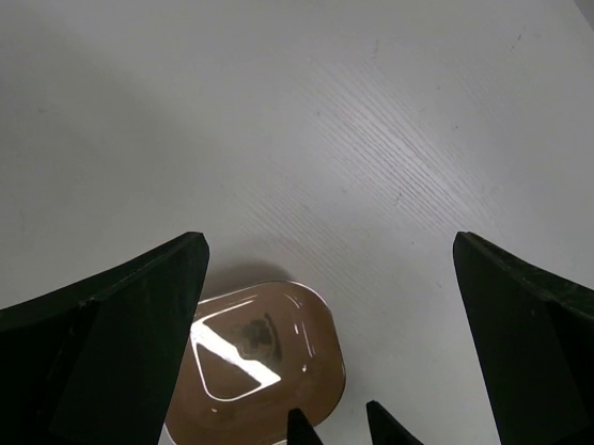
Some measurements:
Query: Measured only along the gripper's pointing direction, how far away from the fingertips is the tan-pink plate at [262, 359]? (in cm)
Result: 3.5 centimeters along the approach axis.
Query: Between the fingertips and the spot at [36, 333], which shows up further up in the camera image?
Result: The fingertips are further up in the camera image.
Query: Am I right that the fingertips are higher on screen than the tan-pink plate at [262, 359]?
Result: Yes.
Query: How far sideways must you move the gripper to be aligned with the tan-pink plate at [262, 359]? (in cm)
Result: Roughly 6.5 centimeters left for the tan-pink plate at [262, 359].
